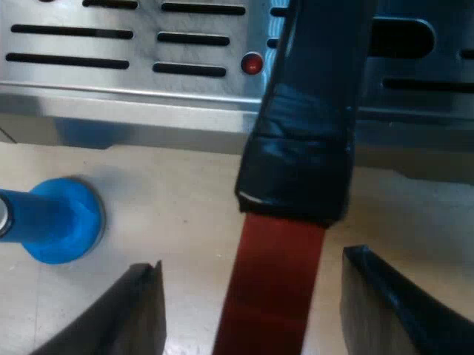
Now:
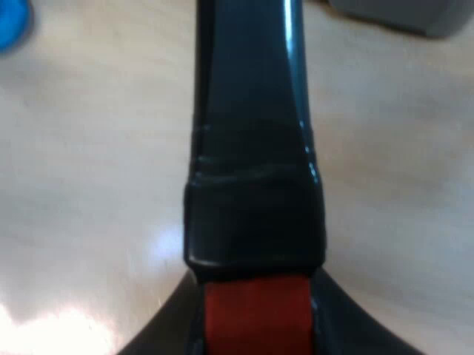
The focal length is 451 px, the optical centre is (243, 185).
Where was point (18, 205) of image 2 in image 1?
out of view
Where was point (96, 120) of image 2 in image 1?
[173, 312]
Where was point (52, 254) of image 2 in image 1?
out of view
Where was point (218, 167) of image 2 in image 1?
moved
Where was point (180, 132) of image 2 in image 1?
hidden
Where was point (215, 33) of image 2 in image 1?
moved
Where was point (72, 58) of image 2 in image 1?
[144, 250]
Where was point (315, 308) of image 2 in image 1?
on the gripper
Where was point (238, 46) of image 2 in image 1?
moved
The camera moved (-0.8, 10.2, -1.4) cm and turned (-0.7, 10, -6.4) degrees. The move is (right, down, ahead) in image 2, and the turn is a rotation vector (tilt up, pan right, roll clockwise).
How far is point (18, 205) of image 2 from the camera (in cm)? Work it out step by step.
Same point in image 1: out of view, so can't triangulate
Estimated depth ≈ 26.0 cm
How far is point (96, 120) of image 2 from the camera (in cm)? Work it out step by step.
Same point in image 1: (173, 312)
Lens distortion: small
Corrected for the turn = (173, 312) rotated by (0.7, -10, 6.4) degrees = (75, 298)
Parallax in y = 298 − 120 = 178 px
Pixels from centre = 298 − 185 = 113 px
Depth = (focal length × move down − pixels from centre × move ahead) / parallax = (451 × 10.2 − 113 × (-1.4)) / 178 = (4600.2 − (-158.2)) / 178 = 4758.4 / 178 = 26.7 cm
